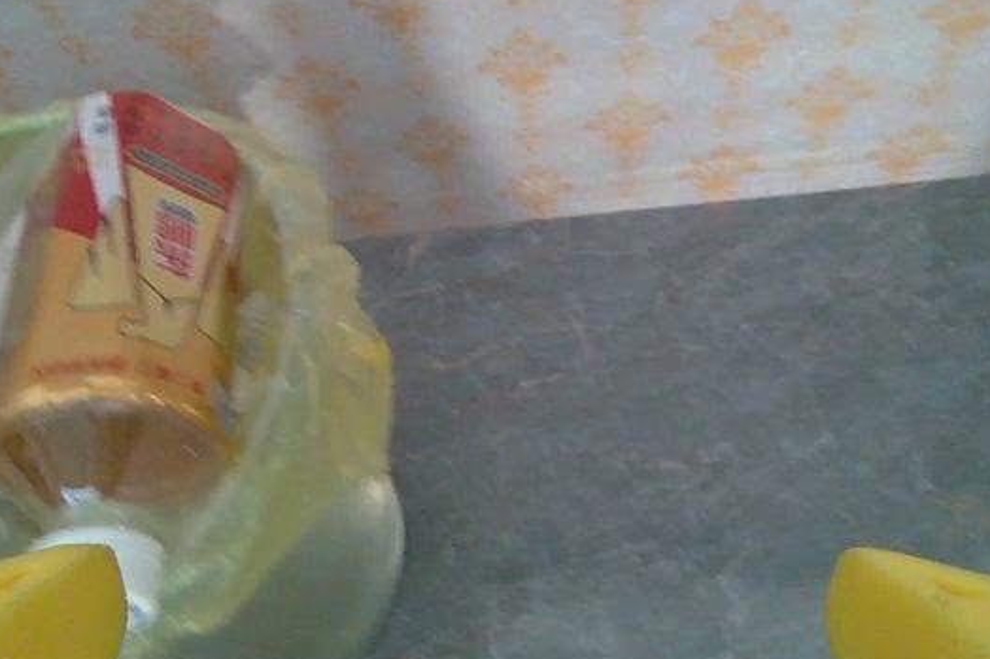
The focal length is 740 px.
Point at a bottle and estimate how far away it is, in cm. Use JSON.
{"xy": [108, 437], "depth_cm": 19.1}
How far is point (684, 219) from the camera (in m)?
0.600
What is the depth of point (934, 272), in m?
0.543
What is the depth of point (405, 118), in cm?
52.9
